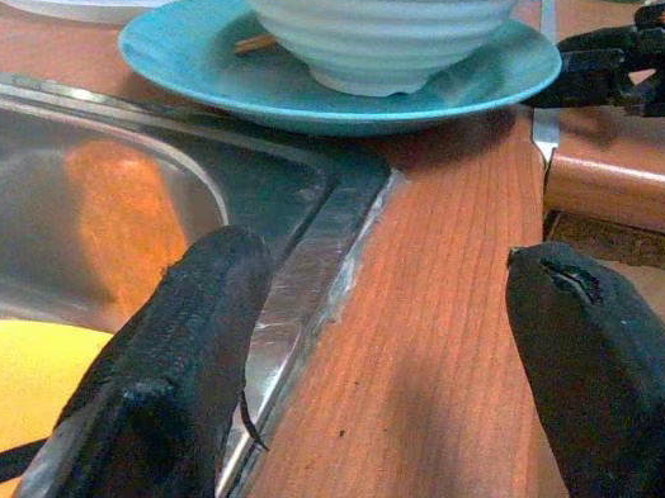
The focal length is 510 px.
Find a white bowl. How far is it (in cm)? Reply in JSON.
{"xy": [377, 12], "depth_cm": 21.7}
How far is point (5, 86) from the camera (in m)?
0.281
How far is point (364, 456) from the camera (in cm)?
13.0
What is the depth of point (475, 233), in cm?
20.6
